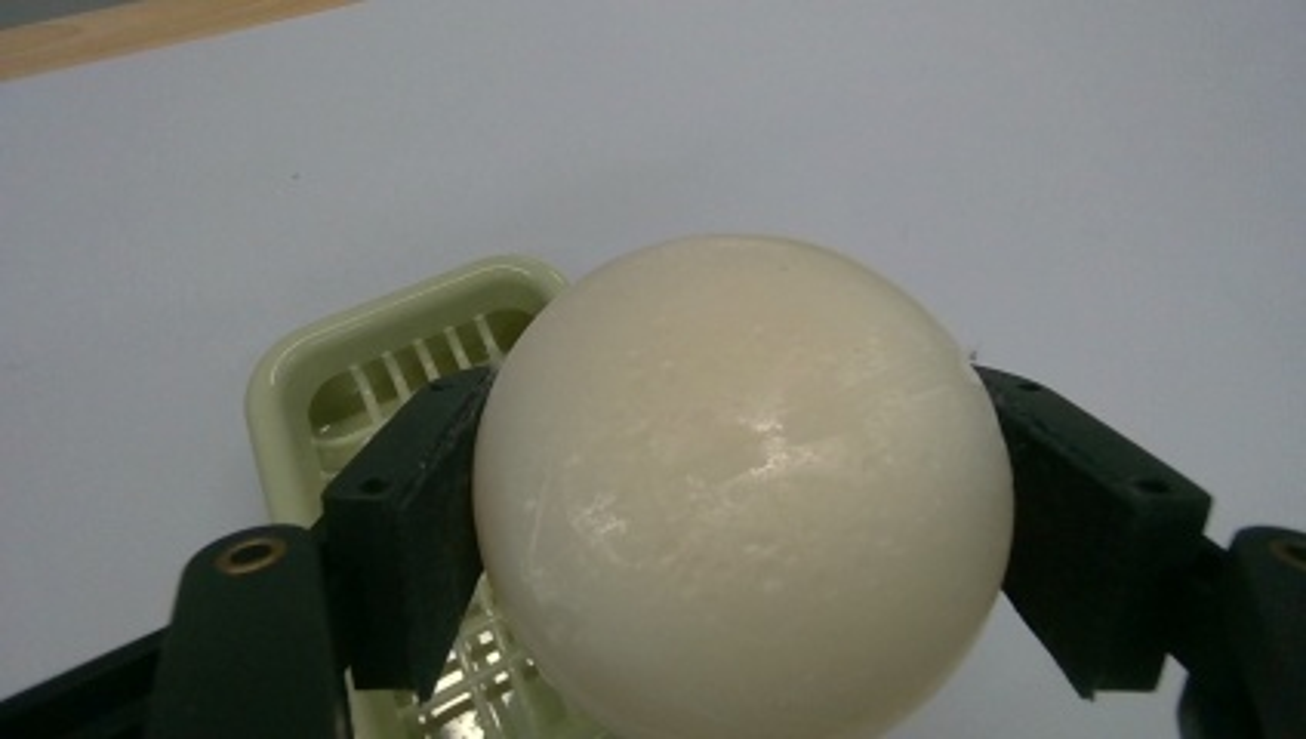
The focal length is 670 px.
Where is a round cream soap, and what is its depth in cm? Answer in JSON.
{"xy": [746, 472], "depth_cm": 6.9}
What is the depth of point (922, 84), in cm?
26.6
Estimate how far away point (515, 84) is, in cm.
25.9
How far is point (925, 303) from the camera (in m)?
0.216
